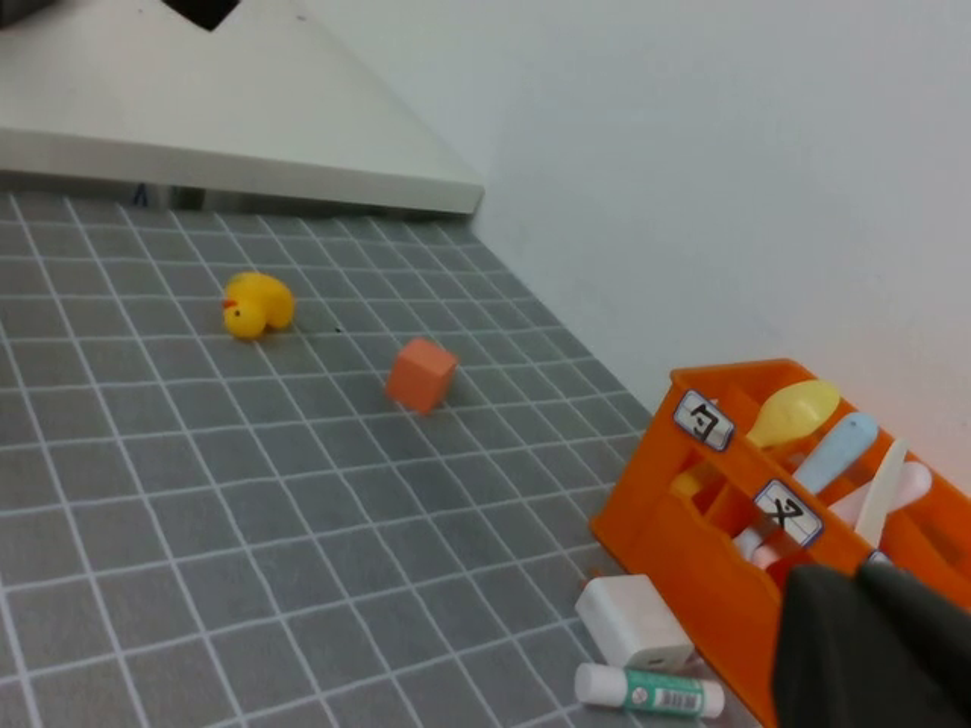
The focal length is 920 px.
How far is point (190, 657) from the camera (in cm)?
42.6
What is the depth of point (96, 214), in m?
0.69
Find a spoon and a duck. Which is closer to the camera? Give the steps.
Spoon: pixel (791, 416), depth ≈ 57.3 cm
Duck: pixel (261, 302), depth ≈ 64.6 cm
Comparison: 57.3 < 64.6
Closer: spoon
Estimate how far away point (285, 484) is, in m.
0.53
